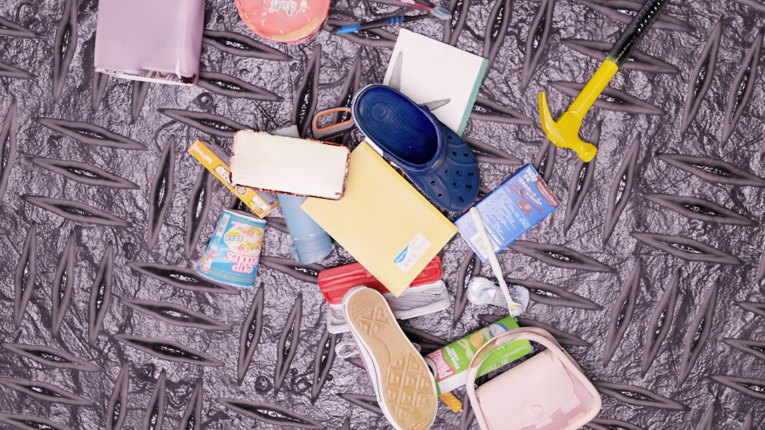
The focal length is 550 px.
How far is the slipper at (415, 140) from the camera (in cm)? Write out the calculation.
Opposite edges: (358, 91), (476, 197)
Physical size parallel to the image plane ~ 23.9 cm
Size in pixels = sqrt((476 - 358)**2 + (197 - 91)**2) = 159 px
Depth = focal length * physical size / size in pixels = 550 * 23.9 / 159 = 82.7 cm
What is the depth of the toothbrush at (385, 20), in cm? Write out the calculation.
Opposite edges: (332, 31), (451, 14)
Physical size parallel to the image plane ~ 18.8 cm
Size in pixels = sqrt((451 - 332)**2 + (31 - 14)**2) = 120 px
Depth = focal length * physical size / size in pixels = 550 * 18.8 / 120 = 86.2 cm
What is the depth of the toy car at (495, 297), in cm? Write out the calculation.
Opposite edges: (466, 288), (529, 299)
Physical size parallel to the image plane ~ 10.6 cm
Size in pixels = sqrt((529 - 466)**2 + (299 - 288)**2) = 64 px
Depth = focal length * physical size / size in pixels = 550 * 10.6 / 64 = 91.1 cm
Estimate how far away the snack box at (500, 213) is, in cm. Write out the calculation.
Opposite edges: (468, 243), (545, 183)
Physical size parallel to the image plane ~ 15.9 cm
Size in pixels = sqrt((545 - 468)**2 + (243 - 183)**2) = 98 px
Depth = focal length * physical size / size in pixels = 550 * 15.9 / 98 = 89.2 cm
